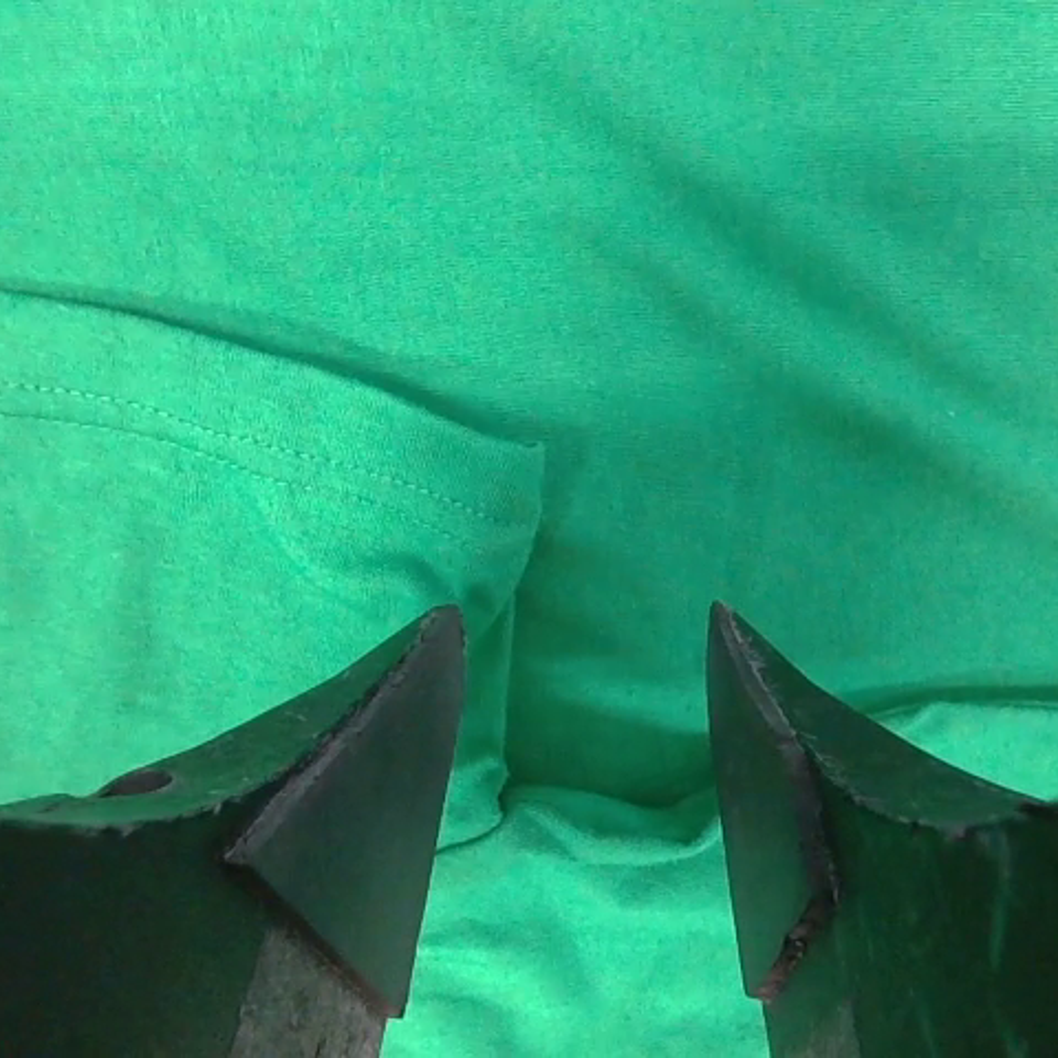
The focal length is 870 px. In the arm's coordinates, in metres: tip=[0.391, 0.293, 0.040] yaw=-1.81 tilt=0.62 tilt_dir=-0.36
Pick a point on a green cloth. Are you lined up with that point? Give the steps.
Green cloth: at (871, 325)
Spot straight below the gripper: (578, 597)
Gap right in the picture ≈ 0.056 m
Gap up in the picture ≈ 0.051 m
Picture right, in the arm's axes = (cos(yaw), sin(yaw)) = (cos(-1.81), sin(-1.81)) = (-0.237, -0.972)
Picture up, in the arm's axes = (-sin(yaw), cos(yaw)) = (0.972, -0.237)
Move = gap right × picture right + gap up × picture up = 0.056 × (-0.237, -0.972) + 0.051 × (0.972, -0.237) = (0.036, -0.067) m
Goal = tip + move = (0.391, 0.293) + (0.036, -0.067) = (0.427, 0.226) m
Distance to move = √(0.036² + (-0.067)²) = 0.076 m
Lined up (within 0.02 m)? 0.076 ≥ 0.02, so no
